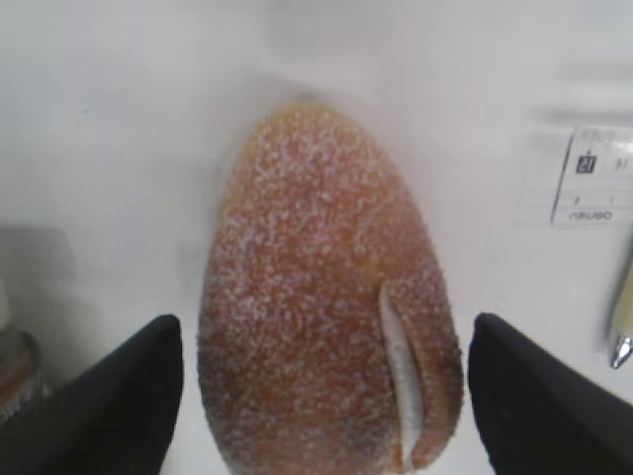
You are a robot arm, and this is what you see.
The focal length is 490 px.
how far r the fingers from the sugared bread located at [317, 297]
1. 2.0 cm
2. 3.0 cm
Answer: 2
